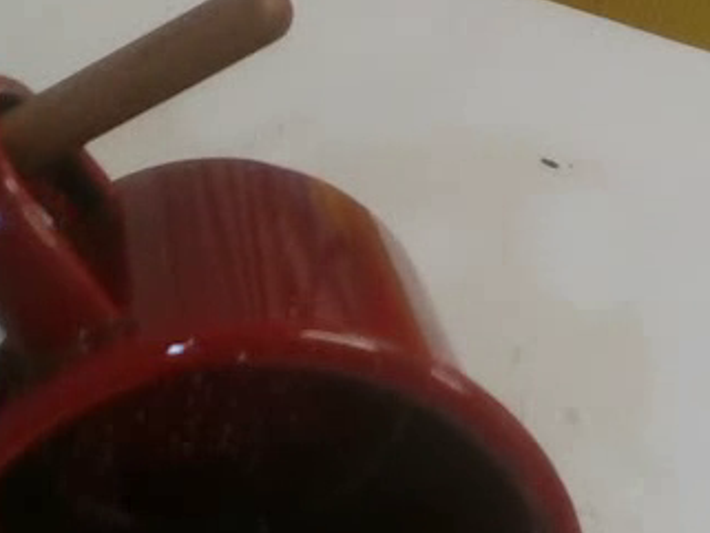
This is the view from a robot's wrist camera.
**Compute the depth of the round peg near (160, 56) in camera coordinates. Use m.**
Maybe 0.180 metres.

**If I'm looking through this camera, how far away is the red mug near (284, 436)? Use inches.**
Around 9.3 inches.

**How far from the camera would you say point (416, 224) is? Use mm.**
Somewhere near 549 millimetres.

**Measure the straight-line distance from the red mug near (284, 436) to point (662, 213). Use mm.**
Looks like 361 millimetres.

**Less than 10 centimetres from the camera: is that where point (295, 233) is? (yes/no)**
no

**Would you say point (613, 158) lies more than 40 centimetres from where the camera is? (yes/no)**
yes

